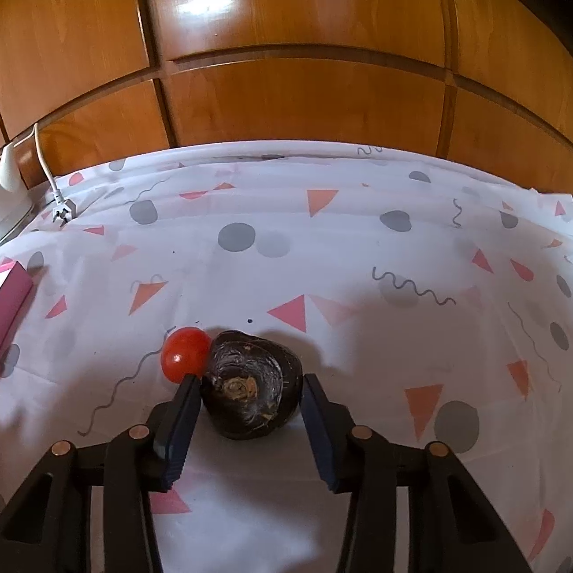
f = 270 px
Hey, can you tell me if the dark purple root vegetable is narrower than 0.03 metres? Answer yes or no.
No
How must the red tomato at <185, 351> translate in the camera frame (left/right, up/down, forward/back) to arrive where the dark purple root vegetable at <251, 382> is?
0.032 metres right; 0.010 metres down; 0.020 metres back
